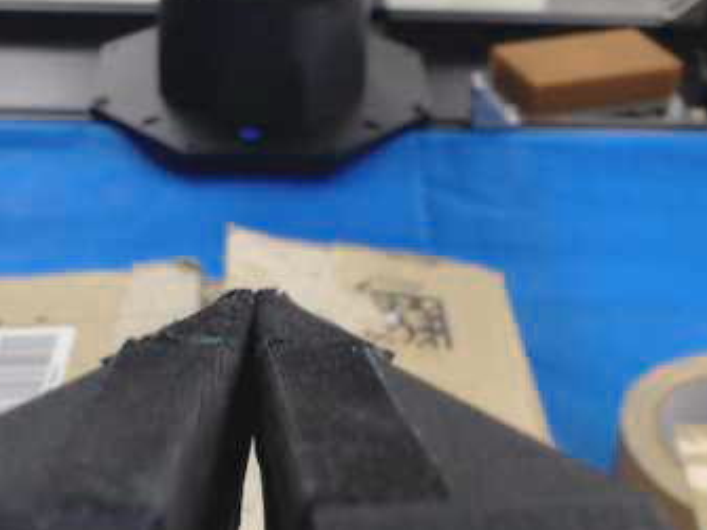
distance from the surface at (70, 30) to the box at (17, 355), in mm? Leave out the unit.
544

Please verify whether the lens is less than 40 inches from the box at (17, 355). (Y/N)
Y

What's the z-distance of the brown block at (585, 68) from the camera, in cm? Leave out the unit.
84.6

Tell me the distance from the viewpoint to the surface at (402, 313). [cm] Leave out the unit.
45.2

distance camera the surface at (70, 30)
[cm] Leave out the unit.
93.2

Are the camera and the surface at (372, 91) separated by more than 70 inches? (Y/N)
N

